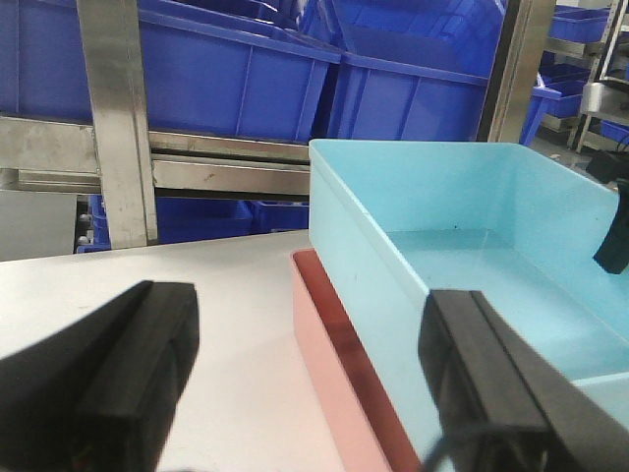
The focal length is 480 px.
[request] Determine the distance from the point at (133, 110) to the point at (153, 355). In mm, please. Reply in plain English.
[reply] Straight line: 539 mm.
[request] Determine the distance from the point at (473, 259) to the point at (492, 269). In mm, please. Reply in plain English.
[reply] Straight line: 22 mm.
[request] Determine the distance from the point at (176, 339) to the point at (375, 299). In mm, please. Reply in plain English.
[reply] Straight line: 254 mm.
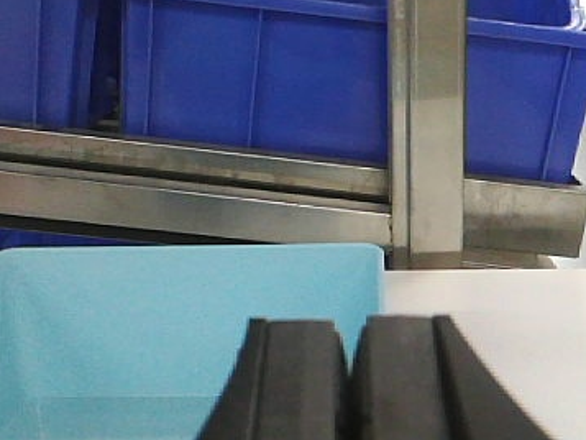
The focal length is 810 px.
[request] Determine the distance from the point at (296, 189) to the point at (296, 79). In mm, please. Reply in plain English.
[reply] Straight line: 101 mm.
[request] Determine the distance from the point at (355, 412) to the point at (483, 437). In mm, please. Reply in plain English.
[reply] Straight line: 17 mm.
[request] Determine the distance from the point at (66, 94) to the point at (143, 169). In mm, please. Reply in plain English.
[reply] Straight line: 98 mm.
